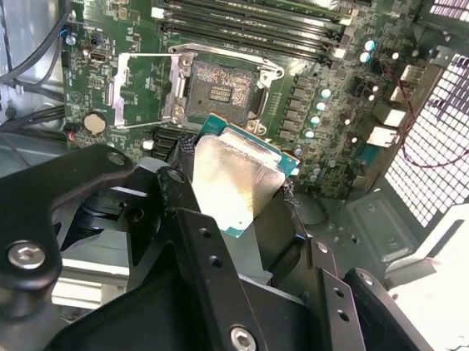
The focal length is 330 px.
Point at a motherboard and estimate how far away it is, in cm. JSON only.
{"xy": [291, 70], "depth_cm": 28.9}
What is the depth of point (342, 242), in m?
0.30
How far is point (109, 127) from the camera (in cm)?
32.4
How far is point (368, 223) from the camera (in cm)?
28.6
